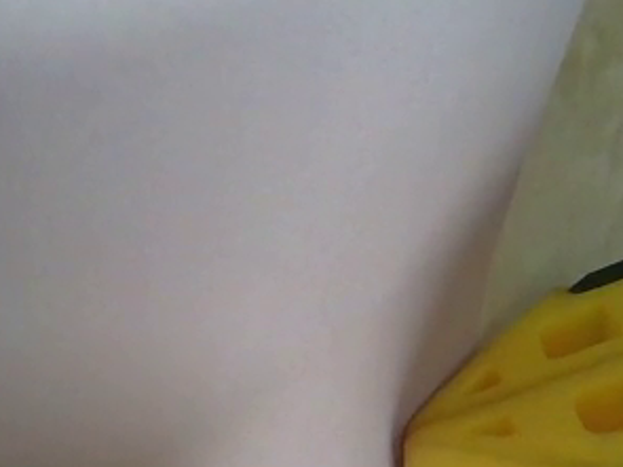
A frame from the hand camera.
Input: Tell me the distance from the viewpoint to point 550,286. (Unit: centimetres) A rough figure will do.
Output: Roughly 15 centimetres from the viewpoint.
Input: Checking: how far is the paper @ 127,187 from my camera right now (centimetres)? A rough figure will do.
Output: 8 centimetres.
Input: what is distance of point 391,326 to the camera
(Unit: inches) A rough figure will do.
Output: 5 inches or so.
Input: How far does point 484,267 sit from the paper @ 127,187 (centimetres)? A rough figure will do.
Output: It's about 7 centimetres.
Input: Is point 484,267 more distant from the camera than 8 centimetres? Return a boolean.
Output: True
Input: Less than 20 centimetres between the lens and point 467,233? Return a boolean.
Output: True
